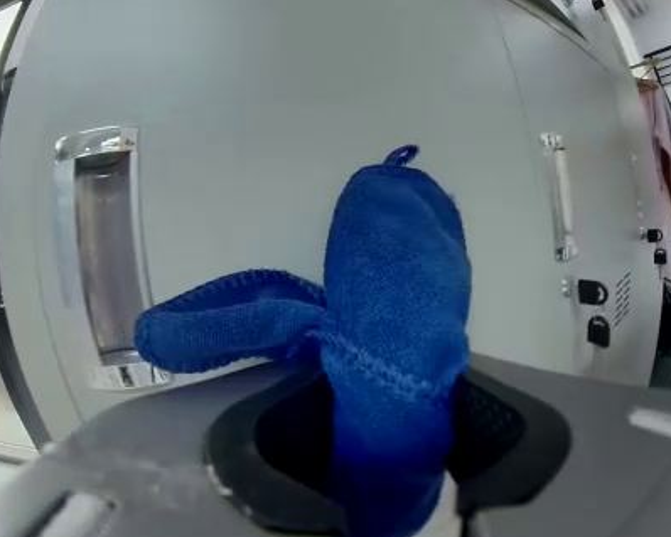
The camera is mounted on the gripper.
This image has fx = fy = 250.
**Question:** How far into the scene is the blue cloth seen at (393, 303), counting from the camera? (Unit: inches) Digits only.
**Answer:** 3.3

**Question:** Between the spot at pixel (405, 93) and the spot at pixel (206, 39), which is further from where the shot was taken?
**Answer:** spot at pixel (405, 93)

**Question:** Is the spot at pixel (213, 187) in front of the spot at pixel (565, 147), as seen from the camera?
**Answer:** Yes

